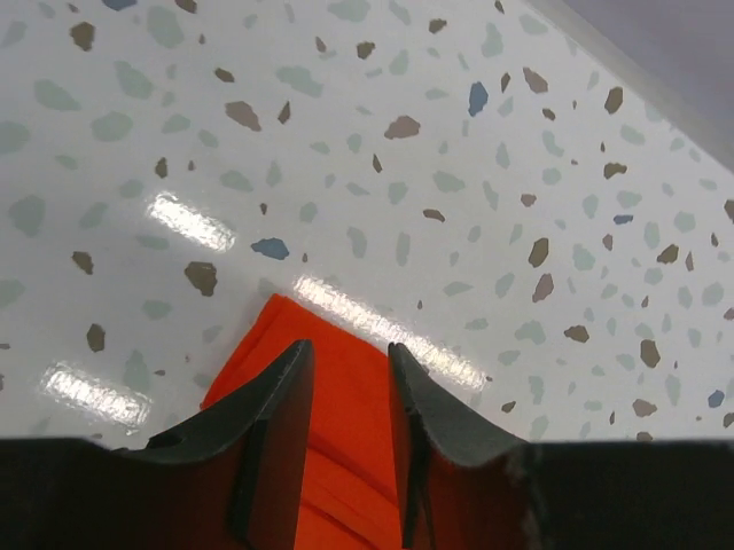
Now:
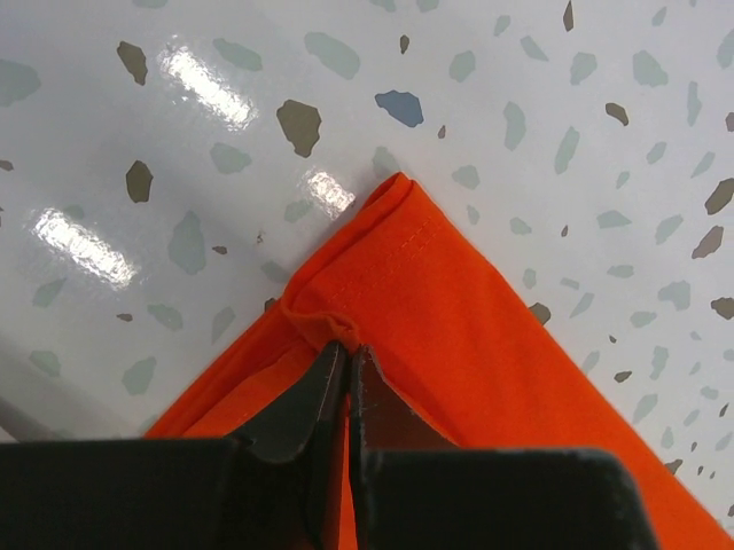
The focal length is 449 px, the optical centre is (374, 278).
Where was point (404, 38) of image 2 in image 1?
[262, 205]
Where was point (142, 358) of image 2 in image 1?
hidden
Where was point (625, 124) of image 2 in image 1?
[442, 220]
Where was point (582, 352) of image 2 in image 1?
[465, 394]
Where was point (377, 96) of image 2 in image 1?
[252, 245]
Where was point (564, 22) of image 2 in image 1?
[374, 167]
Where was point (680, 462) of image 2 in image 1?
hidden
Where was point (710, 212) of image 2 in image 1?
[535, 265]
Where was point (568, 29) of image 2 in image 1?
[378, 171]
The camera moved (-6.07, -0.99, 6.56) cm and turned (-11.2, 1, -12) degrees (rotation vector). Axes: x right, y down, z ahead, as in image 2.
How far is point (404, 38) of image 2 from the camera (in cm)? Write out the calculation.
Match in image 1: (262, 205)
Lens distortion: small
Corrected for the turn = (262, 205) rotated by (11.2, -1, 12) degrees = (275, 86)
Parallax in x = 275 − 404 = -129 px
Pixels from centre = 275 − 374 = -99 px
Depth = (focal length × move right − pixels from centre × move ahead) / parallax = (449 × (-6.07) − (-99) × 6.56) / (-129) = (-2725.43 − (-649.44)) / (-129) = -2075.99 / (-129) = 16.1 cm
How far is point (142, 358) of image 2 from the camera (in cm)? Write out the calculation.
Match in image 1: hidden, so can't triangulate
Depth ≈ 16.6 cm
